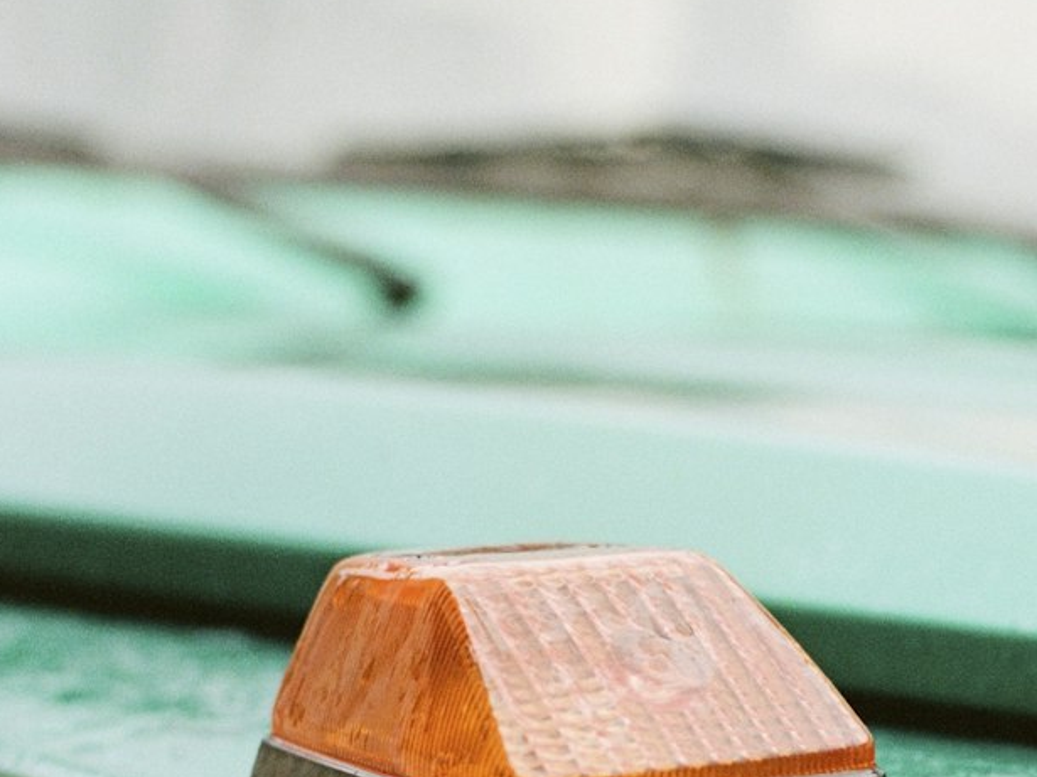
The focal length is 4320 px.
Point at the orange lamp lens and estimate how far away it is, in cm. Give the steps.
Position in the image: (557, 680)
Endpoints: (292, 659), (842, 700)
Span in the image = √((842 - 292)² + (700 - 659)²) = 552 px
Actual span ≈ 13.2 cm
Distance from the camera = focal length · actual span / span in the image = 4320 · 13.2 / 552 = 103.3 cm
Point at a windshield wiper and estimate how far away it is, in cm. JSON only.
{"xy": [737, 194], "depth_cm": 181.2}
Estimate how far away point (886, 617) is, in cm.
119.7
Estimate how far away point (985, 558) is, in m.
1.211
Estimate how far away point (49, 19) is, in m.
1.678
